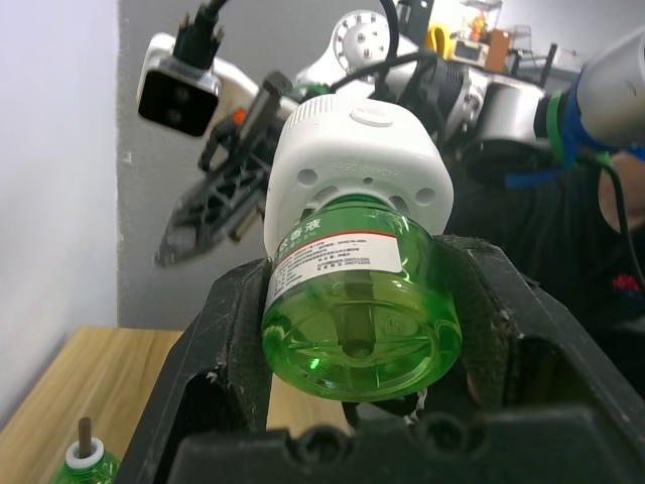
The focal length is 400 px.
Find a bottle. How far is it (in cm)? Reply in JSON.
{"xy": [356, 308], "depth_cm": 8.1}
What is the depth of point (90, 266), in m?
0.570
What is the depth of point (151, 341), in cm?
47.1
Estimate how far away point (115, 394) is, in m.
0.388
